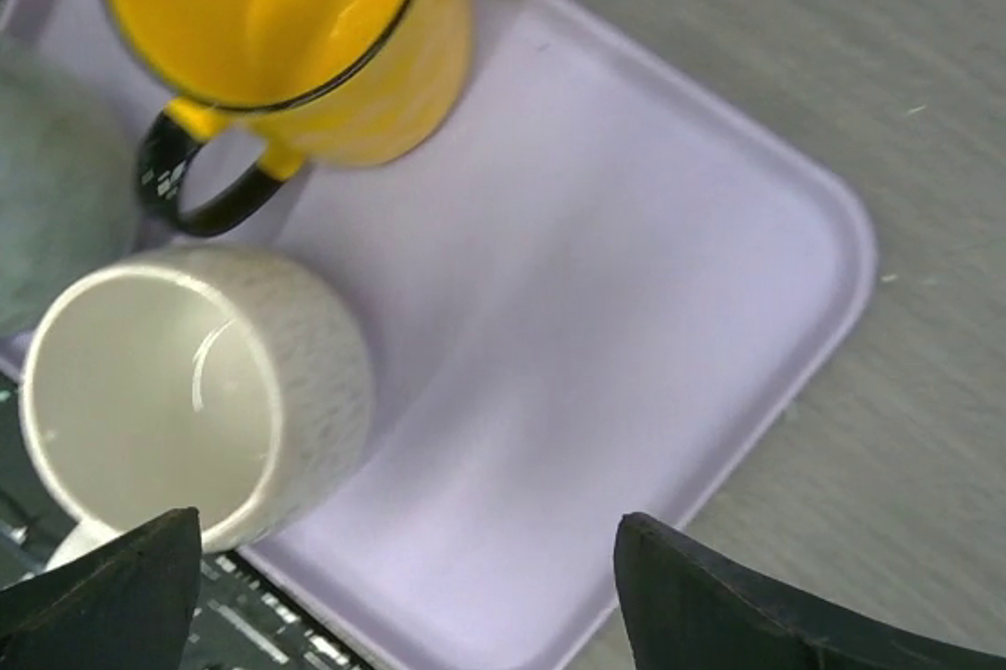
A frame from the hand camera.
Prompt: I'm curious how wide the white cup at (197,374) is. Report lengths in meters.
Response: 0.101 meters or so.

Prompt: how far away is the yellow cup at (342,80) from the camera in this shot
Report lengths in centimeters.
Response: 16.8 centimeters from the camera.

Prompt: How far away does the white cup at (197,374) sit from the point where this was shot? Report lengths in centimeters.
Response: It's about 24.3 centimeters away.

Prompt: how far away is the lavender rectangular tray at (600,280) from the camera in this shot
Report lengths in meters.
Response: Its depth is about 0.245 meters.

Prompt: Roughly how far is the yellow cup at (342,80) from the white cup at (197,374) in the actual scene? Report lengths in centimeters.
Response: Roughly 11.3 centimeters in a straight line.

